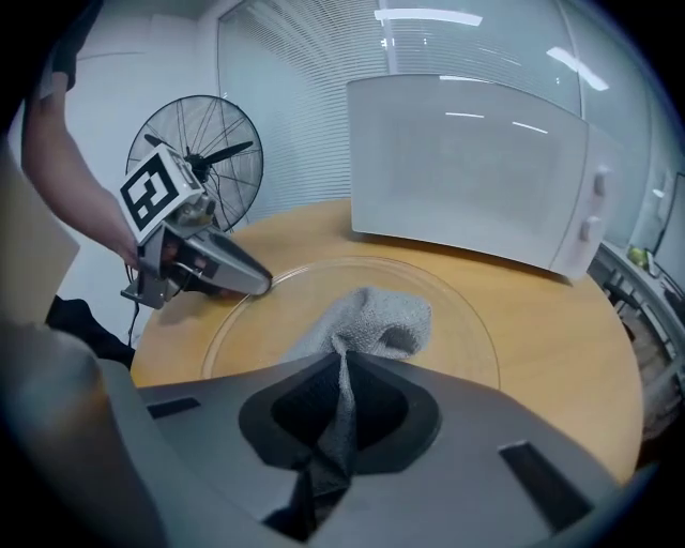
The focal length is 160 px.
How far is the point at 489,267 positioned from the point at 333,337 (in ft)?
0.86

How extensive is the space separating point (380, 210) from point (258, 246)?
269 millimetres

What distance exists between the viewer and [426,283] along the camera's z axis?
18.4cm

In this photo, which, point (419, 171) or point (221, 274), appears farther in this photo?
point (419, 171)

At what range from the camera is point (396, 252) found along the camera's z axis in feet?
0.86

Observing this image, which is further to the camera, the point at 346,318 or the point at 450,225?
the point at 450,225

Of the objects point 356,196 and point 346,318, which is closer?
point 346,318

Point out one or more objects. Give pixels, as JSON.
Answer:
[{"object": "glass plate", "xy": [461, 313]}]

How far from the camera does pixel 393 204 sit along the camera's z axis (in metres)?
0.23

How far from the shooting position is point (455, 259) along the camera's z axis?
0.23 m

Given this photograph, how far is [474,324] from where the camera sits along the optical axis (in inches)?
5.14

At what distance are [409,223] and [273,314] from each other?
230mm

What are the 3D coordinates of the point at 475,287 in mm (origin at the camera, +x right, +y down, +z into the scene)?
(171, 17, 175)

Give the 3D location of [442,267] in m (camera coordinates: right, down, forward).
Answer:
(0.146, -0.011, 0.217)

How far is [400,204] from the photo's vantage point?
8.95 inches

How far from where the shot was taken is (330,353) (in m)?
0.10

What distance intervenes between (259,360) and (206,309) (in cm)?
12.4

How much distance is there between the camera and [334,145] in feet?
2.28
